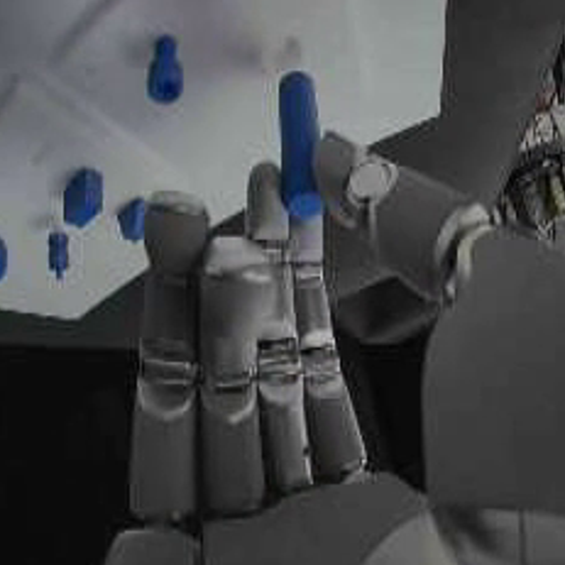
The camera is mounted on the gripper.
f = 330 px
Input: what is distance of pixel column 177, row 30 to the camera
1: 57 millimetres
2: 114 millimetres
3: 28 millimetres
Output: 2
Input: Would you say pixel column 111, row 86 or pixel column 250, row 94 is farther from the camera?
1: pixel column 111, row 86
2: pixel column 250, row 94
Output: 2
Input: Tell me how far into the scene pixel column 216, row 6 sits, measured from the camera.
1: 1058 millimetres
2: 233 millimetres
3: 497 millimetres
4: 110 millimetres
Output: 4
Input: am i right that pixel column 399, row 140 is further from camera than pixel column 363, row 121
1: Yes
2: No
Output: 1
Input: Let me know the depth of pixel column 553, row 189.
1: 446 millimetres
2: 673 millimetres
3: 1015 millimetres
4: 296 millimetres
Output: 3
